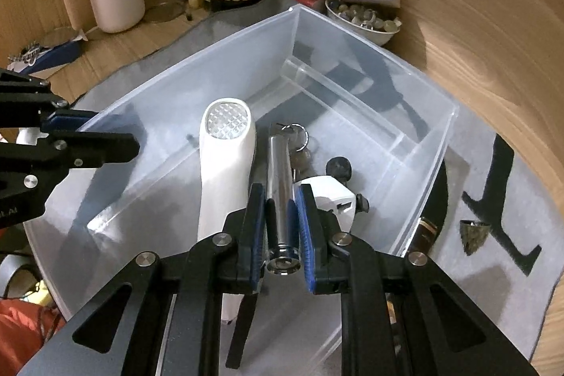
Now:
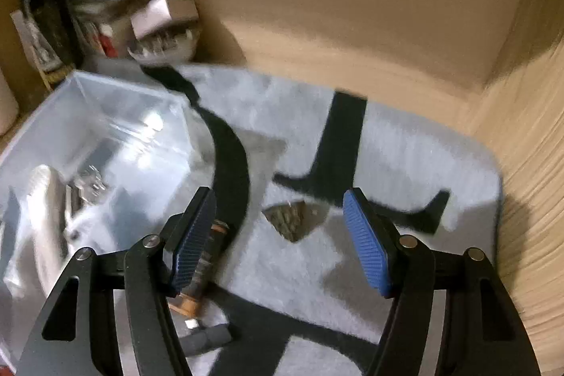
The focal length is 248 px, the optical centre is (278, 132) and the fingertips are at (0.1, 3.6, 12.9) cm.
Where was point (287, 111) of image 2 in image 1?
[470, 139]
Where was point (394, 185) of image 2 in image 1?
[519, 229]
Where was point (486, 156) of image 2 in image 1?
out of view
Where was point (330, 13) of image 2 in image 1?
[511, 66]
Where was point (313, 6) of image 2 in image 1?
[501, 53]
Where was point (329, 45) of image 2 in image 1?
[498, 91]
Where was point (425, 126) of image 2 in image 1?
[542, 190]
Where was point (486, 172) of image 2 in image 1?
out of view
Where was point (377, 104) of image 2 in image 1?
[519, 158]
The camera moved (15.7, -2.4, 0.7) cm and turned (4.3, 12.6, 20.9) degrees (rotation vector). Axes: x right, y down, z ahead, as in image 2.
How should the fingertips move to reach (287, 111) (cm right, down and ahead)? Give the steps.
Same point in image 1: (470, 139)
Lens distortion: too large to triangulate
Depth ≈ 27.5 cm
Right of the camera = (x − centre x) × depth / focal length = (287 − 278) × 27.5 / 248 = 1.0 cm
Down from the camera = (y − centre y) × depth / focal length = (111 − 132) × 27.5 / 248 = -2.3 cm
Offset = (right, down, depth) − fingertips = (1.0, -2.3, 27.5) − (0.1, 3.6, 12.9) = (0.9, -5.9, 14.6) cm
Is that point where the fingertips would close? no
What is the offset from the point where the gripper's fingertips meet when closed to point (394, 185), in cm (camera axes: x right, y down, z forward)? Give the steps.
Same point in image 1: (519, 229)
Lens distortion: too large to triangulate
Depth ≈ 21.6 cm
Right of the camera ≈ 11.2 cm
Down from the camera ≈ 5.1 cm
Offset = (right, down, depth) − fingertips = (11.2, 5.1, 21.6) − (0.1, 3.6, 12.9) = (11.1, 1.5, 8.7) cm
Is that point where the fingertips would close? no
